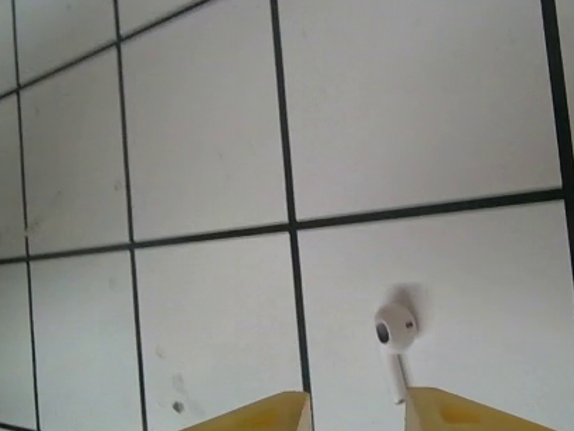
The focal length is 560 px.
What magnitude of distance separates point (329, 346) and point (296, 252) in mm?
36

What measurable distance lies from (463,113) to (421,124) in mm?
15

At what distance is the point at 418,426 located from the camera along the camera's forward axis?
7.3 cm

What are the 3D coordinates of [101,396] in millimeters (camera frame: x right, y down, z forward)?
(-93, 92, 291)

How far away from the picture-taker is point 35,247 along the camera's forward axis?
1.086 ft

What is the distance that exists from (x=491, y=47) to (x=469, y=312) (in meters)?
0.080

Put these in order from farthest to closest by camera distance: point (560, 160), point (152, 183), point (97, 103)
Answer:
1. point (97, 103)
2. point (152, 183)
3. point (560, 160)

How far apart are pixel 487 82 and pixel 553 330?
0.075 metres

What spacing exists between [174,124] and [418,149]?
12.2cm

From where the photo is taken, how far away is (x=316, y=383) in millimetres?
203

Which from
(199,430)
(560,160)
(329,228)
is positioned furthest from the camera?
(329,228)

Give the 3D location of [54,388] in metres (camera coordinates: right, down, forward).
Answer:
(-0.128, 0.095, 0.320)

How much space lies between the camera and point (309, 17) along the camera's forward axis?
204 millimetres

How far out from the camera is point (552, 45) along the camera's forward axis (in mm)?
149

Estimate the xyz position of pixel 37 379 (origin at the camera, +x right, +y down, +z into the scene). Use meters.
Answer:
(-0.142, 0.094, 0.332)

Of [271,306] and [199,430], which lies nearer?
[199,430]

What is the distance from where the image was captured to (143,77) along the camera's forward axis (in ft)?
0.876

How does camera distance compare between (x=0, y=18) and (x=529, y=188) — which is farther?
(x=0, y=18)

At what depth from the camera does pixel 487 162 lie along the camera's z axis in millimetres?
161

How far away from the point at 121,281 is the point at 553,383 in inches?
8.00

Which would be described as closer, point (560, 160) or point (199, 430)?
point (199, 430)

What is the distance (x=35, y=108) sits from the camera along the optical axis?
33.1 cm

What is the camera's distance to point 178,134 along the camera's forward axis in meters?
0.251
